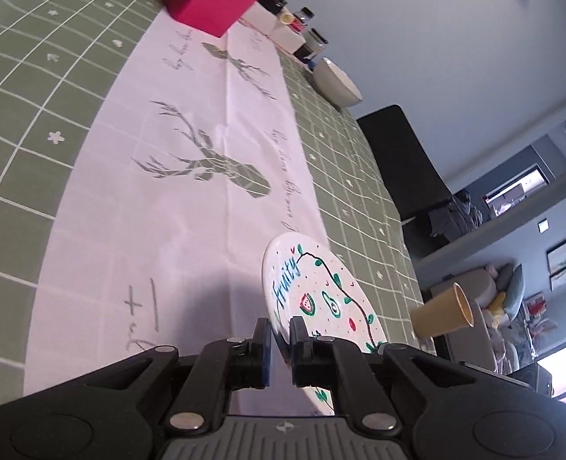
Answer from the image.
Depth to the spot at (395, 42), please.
I'd say 876 mm.
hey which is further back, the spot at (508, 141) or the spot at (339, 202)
The spot at (508, 141) sits farther back.
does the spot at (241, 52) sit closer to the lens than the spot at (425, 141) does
Yep
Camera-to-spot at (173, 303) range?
Looks like 210 mm.
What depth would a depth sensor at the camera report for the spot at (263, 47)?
The spot at (263, 47) sits about 666 mm away.
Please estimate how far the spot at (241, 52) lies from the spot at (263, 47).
About 142 mm.
